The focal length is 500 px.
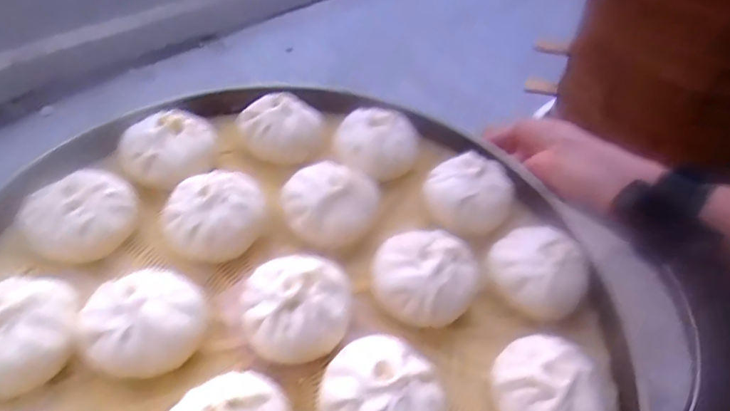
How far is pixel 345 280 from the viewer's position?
36.8 cm

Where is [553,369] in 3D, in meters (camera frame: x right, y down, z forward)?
(0.120, 0.104, 0.318)

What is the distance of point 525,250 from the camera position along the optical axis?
38.5cm

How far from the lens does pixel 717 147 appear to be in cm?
86.6

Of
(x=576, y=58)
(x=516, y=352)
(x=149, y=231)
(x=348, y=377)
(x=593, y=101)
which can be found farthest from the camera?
(x=576, y=58)

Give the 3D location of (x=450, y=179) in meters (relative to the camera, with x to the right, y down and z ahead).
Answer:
(0.072, -0.022, 0.420)

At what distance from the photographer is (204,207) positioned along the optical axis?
37.9cm

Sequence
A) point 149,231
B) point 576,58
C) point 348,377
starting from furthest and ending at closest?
point 576,58 > point 149,231 > point 348,377

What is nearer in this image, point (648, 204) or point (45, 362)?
point (45, 362)

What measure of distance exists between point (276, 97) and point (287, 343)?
0.240 meters

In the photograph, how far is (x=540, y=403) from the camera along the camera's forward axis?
12.19 inches

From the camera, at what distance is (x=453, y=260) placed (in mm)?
373

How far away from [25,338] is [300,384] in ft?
0.568

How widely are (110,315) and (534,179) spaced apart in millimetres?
350

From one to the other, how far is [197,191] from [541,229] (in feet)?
0.892

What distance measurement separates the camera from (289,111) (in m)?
0.454

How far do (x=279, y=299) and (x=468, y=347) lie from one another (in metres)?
0.146

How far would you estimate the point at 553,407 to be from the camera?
30.6 centimetres

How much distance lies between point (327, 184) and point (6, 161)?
236.3 centimetres

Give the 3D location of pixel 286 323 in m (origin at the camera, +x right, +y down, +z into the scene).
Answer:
(-0.052, 0.078, 0.329)

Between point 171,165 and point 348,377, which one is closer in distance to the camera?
point 348,377

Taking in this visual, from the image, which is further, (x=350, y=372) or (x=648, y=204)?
(x=648, y=204)

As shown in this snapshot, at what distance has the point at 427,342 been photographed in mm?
372
